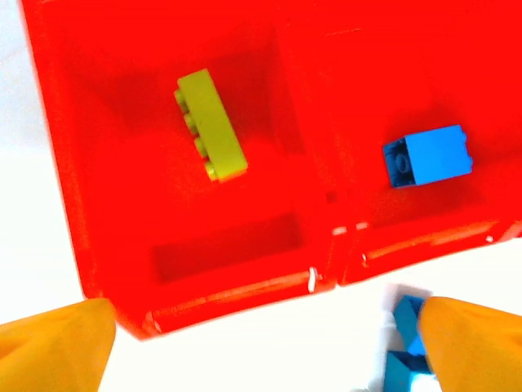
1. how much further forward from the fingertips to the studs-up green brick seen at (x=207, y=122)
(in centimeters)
Estimated 11.8cm.
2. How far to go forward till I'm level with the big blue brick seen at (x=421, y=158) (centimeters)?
Still 11.9cm.
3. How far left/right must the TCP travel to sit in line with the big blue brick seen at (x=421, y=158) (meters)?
Looks like 0.097m to the right.
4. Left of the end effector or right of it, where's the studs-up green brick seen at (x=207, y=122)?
The answer is left.
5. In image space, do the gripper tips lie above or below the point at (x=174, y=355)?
In the 2D image, the gripper tips are above the point at (x=174, y=355).
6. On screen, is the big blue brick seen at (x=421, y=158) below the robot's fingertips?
No.
